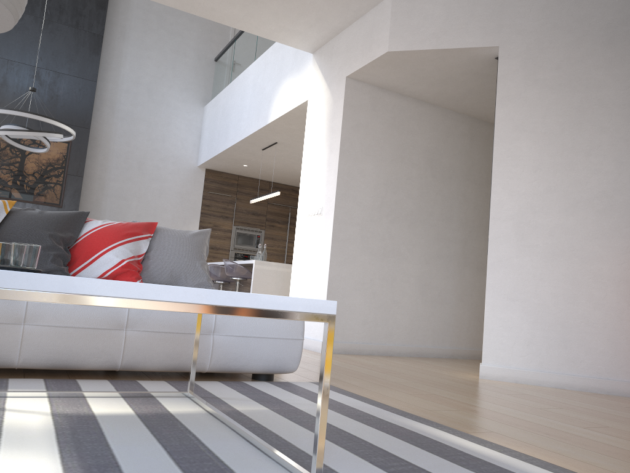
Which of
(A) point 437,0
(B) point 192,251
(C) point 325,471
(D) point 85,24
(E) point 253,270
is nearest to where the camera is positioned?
(C) point 325,471

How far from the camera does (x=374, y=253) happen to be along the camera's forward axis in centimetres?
505

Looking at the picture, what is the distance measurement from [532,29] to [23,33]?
7.01m

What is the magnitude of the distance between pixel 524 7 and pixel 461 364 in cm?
299

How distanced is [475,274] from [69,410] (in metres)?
4.56

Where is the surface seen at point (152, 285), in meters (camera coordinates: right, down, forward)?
(-0.33, 0.10, 1.11)

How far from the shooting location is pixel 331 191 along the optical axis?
4.96 meters

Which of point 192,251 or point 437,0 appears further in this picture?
point 437,0

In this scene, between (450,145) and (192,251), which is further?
(450,145)

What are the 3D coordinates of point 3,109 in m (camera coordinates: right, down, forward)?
(-3.19, -1.30, 5.59)

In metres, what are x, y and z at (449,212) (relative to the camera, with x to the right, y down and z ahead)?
(1.36, -0.24, 5.51)

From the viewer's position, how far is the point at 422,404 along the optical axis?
259 cm

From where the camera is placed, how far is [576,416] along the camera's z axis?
2.67m

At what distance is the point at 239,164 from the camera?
28.7 feet

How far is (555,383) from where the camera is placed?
12.3 ft

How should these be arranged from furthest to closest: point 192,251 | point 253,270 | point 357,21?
point 253,270 > point 357,21 > point 192,251

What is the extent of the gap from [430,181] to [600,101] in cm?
179

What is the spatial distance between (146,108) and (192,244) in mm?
6212

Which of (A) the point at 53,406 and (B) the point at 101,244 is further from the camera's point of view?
(B) the point at 101,244

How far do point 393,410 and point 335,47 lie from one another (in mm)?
3924

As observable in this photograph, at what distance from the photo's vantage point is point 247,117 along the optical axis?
7.30 metres

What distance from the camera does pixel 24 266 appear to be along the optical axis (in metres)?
1.58

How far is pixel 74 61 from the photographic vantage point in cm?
810
